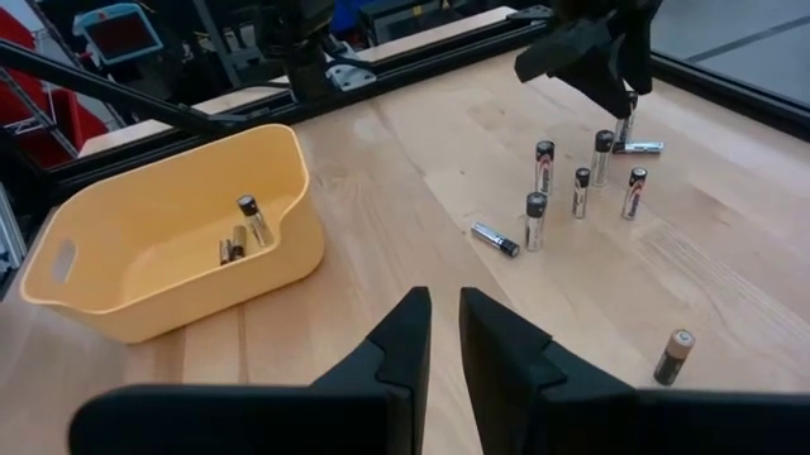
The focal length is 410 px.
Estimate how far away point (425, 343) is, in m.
0.075
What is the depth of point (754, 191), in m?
0.318
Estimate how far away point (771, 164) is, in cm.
33.4
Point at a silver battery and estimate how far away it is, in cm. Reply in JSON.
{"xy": [535, 200], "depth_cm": 28.5}
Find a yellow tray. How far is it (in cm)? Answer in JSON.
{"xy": [124, 272], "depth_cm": 37.8}
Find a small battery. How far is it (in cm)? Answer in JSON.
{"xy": [639, 172], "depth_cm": 29.4}
